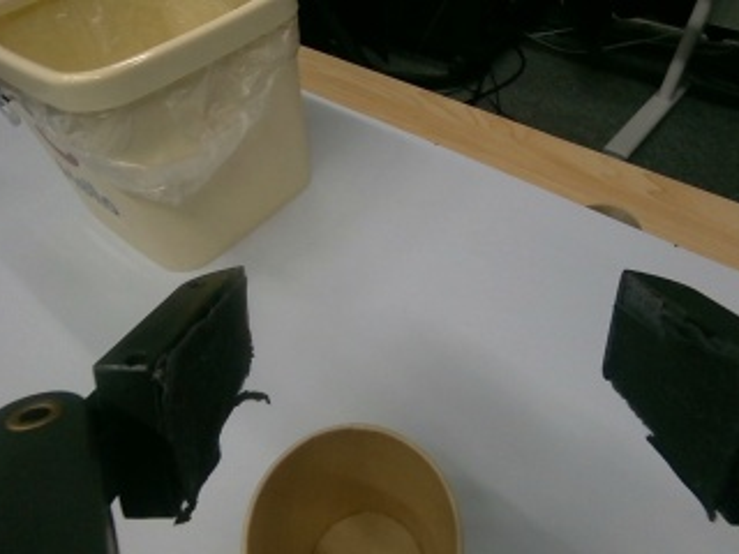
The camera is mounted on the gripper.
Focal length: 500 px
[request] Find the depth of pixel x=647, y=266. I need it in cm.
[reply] Approximately 33.1 cm
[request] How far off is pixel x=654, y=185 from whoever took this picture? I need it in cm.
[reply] Approximately 41.1 cm
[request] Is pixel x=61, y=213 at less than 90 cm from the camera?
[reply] Yes
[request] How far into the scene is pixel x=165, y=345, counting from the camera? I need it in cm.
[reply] Approximately 6.9 cm
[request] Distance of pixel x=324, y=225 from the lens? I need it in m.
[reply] Approximately 0.375 m
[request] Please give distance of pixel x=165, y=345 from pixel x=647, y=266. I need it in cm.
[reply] Approximately 33.9 cm
